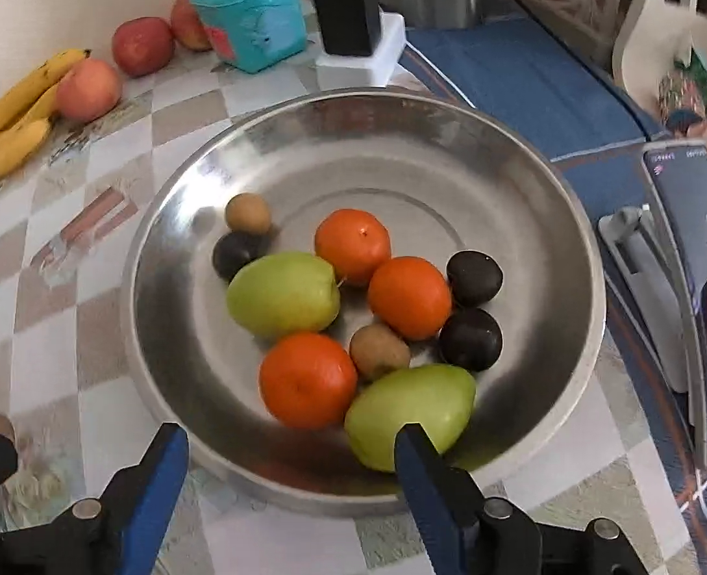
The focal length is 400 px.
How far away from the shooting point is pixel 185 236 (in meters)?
0.209

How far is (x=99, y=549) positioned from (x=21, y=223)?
34.1cm

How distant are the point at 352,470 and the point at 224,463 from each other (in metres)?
0.051

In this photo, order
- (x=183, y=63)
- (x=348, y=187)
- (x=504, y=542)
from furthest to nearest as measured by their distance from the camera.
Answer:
(x=183, y=63) > (x=348, y=187) > (x=504, y=542)

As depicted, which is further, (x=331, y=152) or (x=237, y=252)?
(x=331, y=152)

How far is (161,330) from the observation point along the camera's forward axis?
17.5cm

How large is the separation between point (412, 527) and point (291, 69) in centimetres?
35.1

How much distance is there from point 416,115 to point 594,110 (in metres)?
0.180

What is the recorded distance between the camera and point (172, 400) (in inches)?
5.83

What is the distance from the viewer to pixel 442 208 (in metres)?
0.222

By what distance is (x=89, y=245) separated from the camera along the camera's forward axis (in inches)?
9.26

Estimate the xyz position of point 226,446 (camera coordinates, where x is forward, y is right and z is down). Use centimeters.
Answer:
(14.2, -4.9, 6.2)

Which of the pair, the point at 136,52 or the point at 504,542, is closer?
the point at 504,542

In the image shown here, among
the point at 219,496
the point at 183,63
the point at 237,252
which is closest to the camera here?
the point at 219,496

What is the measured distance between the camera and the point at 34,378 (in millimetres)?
188

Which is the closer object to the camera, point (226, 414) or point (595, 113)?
point (226, 414)

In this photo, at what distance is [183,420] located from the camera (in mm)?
142

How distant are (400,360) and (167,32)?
41.9 cm

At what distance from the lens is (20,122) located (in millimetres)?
310

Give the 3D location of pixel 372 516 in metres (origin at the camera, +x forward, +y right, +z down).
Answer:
(0.120, 0.009, 0.077)

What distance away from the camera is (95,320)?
204mm

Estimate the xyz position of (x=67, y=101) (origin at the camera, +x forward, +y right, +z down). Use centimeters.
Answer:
(29.1, -27.2, -19.8)

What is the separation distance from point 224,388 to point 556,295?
165 millimetres
